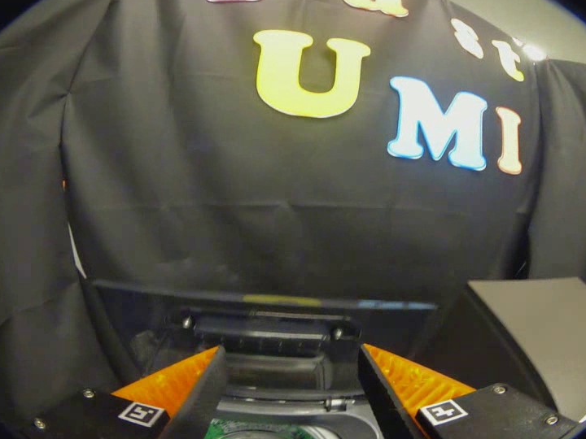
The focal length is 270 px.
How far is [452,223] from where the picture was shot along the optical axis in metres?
0.814

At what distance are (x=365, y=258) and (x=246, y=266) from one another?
0.375m

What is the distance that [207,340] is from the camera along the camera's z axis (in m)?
0.259

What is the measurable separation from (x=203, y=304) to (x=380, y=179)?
658mm

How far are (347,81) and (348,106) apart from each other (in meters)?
0.092

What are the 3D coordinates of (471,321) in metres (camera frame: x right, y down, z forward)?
(0.237, 0.148, 0.269)

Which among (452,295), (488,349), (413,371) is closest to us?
(413,371)

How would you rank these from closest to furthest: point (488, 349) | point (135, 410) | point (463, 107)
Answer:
point (135, 410)
point (488, 349)
point (463, 107)

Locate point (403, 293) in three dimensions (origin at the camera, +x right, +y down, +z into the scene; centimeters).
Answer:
(40.1, 30.0, 87.3)

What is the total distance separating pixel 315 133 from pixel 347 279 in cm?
52.8

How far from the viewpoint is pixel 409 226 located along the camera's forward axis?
31.69 inches

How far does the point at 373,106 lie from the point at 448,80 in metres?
0.338

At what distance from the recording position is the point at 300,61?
629 millimetres

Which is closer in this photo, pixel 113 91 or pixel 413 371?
pixel 413 371

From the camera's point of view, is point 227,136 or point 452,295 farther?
point 452,295

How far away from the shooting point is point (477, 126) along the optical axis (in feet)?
2.367

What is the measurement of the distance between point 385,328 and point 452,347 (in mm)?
136

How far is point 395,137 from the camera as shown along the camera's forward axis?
725mm

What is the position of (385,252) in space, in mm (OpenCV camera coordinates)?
(300, 119, 823)

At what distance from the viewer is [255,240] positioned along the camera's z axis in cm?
77.0

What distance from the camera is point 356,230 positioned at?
2.606ft

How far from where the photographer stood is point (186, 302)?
0.254 metres

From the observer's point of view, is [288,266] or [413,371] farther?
[288,266]
